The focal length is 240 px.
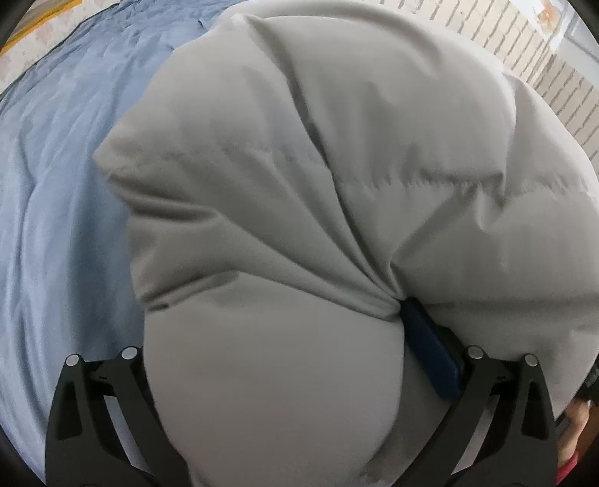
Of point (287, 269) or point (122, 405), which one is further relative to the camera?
point (287, 269)

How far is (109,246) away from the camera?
0.310 feet

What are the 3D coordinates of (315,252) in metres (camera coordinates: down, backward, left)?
(0.003, -0.082, -0.005)

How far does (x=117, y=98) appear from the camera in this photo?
132 millimetres

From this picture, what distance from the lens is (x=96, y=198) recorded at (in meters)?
0.098

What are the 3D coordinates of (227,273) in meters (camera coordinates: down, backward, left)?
(0.010, -0.077, 0.024)

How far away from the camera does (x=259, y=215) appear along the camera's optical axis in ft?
0.247

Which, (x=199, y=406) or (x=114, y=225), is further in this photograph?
(x=114, y=225)

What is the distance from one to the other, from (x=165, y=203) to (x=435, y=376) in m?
0.115

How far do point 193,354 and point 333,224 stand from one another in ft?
0.210

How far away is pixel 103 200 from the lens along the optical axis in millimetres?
100

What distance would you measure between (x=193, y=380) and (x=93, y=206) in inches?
4.30

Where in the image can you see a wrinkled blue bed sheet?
[58,206]

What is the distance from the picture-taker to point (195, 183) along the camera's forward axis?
70 mm

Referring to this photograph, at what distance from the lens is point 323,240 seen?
0.082 m

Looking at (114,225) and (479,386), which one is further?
(114,225)

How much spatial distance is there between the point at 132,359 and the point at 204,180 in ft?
0.221

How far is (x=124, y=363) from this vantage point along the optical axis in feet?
0.192
